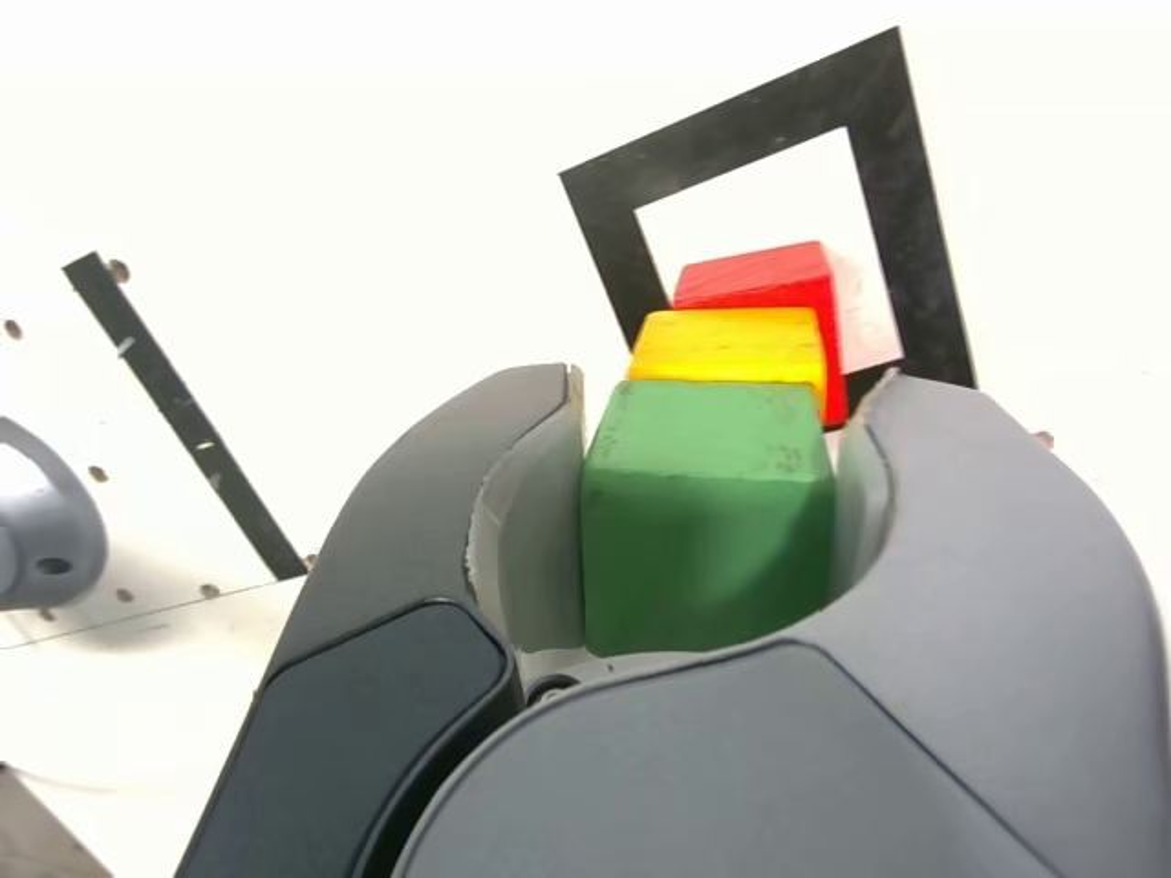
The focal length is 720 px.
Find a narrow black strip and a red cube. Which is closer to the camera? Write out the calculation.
Narrow black strip: at (103, 297), depth ≈ 26.6 cm
Red cube: at (791, 275), depth ≈ 18.0 cm
Compare the depths: 18.0 < 26.6
Closer to the camera: red cube
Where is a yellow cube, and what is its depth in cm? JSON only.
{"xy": [745, 333], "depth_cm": 15.7}
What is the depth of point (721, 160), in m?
0.201
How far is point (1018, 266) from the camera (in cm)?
19.8
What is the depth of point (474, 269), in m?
0.231
